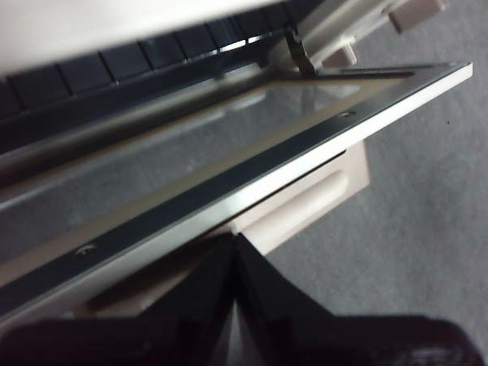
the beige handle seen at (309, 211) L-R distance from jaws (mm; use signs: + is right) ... +30
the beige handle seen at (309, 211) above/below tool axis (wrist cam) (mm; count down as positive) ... -2
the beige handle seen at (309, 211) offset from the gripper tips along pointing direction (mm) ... 31
